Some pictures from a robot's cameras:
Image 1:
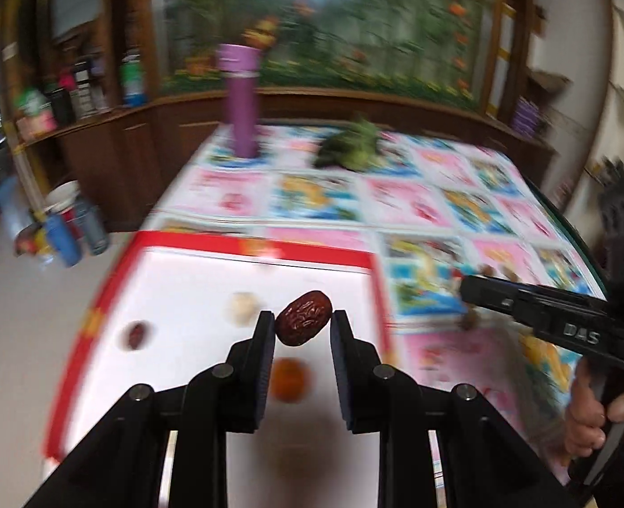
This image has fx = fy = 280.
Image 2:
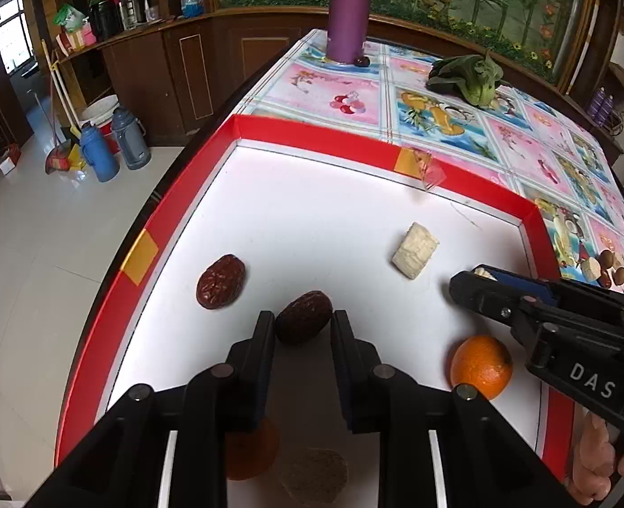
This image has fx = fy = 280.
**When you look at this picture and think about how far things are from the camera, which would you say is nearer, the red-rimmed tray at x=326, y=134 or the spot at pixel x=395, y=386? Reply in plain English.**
the spot at pixel x=395, y=386

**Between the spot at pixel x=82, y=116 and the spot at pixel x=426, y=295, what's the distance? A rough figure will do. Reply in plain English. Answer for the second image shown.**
They're about 73 in apart.

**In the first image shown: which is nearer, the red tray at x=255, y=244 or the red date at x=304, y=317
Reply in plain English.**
The red date.

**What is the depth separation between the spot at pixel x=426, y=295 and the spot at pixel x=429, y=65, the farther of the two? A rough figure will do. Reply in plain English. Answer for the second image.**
Roughly 9 in farther from the camera.

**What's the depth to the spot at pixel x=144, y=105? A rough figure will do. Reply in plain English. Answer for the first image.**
About 39 in.

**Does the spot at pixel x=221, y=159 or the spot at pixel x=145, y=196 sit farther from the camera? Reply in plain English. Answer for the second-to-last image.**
The farther one is the spot at pixel x=145, y=196.

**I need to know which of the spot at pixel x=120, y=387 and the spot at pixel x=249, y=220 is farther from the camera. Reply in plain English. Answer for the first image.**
Probably the spot at pixel x=249, y=220.

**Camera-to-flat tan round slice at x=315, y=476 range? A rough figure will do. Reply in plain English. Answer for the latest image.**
3 in, roughly.

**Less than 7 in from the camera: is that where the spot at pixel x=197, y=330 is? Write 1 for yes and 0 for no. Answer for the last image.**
1

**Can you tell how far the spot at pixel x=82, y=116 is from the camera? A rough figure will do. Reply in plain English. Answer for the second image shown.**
I'd say 41 in.

